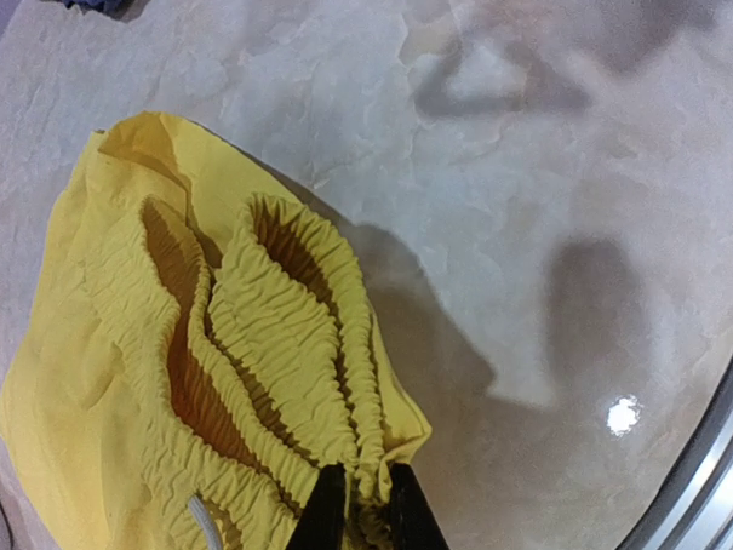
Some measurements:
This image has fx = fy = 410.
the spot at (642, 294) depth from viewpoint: 15 centimeters
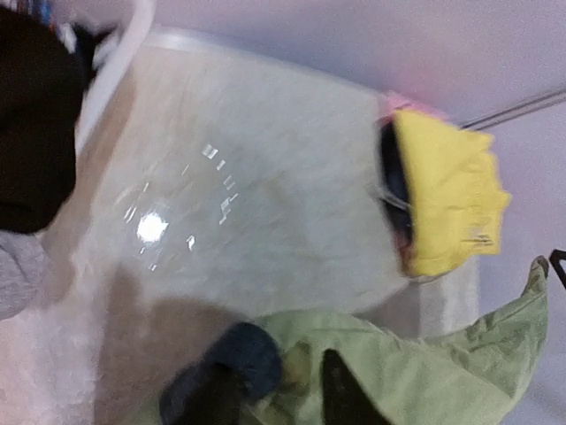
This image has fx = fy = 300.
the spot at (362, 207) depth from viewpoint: 47 centimeters
